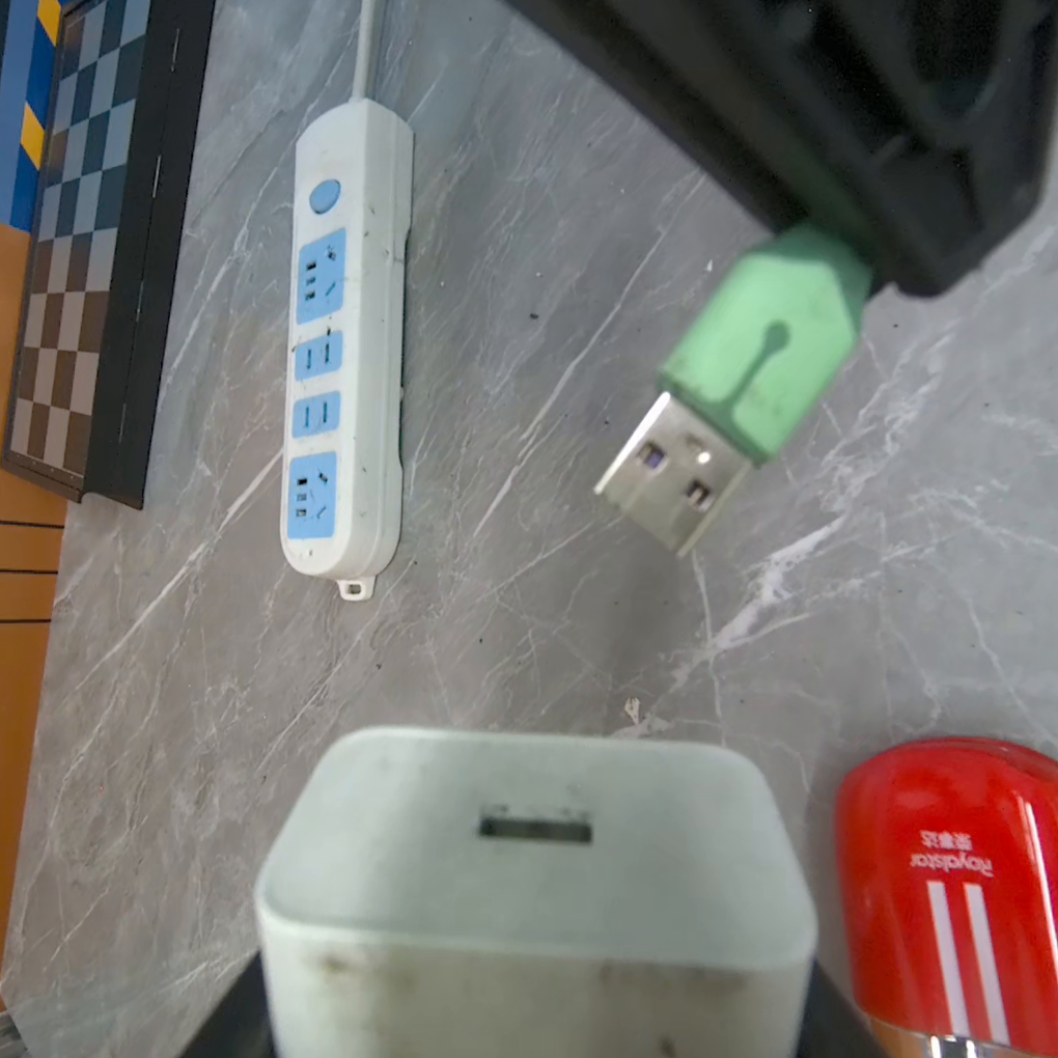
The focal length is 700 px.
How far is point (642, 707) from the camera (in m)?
0.228
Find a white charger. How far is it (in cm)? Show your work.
Pixel: (535, 870)
Edge pixels: (262, 952), (813, 952)
Span in the image = 813 − 262 = 551 px
Physical span ≈ 5.0 cm
Depth = focal length × physical span / span in the image = 700 × 5.0 / 551 = 6.4 cm
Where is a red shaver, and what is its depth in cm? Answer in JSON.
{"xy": [981, 907], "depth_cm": 14.3}
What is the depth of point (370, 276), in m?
0.292
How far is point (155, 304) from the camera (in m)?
0.440
